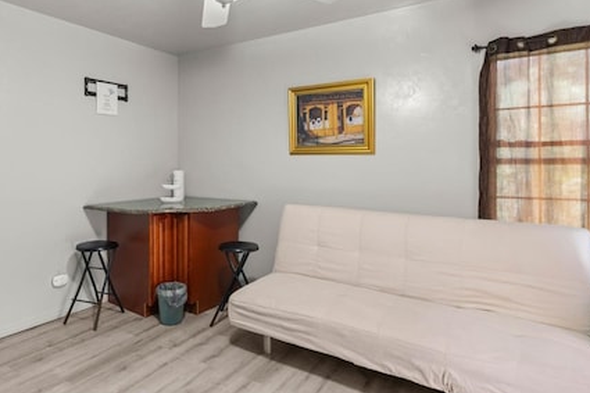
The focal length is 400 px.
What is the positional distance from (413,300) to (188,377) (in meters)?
1.41

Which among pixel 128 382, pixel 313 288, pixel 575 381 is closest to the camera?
pixel 575 381

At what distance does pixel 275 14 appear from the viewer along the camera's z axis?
2.97 metres

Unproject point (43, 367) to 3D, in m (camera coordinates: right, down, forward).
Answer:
(-1.54, 1.04, 2.36)

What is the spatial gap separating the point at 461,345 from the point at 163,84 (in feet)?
10.9

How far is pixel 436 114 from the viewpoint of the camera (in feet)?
9.62

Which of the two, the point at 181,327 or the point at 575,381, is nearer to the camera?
the point at 575,381

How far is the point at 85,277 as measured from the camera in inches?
127

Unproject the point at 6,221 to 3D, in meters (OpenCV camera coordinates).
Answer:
(-2.05, 0.18, 2.64)

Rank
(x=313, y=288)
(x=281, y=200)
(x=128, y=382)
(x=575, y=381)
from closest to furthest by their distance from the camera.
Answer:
(x=575, y=381) < (x=128, y=382) < (x=313, y=288) < (x=281, y=200)

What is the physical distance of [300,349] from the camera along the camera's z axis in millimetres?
2829

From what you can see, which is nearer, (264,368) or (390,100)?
(264,368)

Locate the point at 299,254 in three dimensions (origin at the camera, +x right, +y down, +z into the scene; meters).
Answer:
(0.01, 0.42, 3.04)

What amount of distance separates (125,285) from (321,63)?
2.45 meters

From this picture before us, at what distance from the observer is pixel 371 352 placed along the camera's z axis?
2.19 meters

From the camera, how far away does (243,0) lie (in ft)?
8.82

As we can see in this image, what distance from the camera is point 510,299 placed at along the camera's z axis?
2444 mm

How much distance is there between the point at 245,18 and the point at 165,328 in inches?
96.0

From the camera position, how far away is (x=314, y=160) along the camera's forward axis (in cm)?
341

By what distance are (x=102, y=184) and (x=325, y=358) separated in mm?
2264

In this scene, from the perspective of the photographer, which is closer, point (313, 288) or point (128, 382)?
point (128, 382)

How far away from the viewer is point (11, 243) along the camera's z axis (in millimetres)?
2686

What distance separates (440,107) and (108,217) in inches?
109
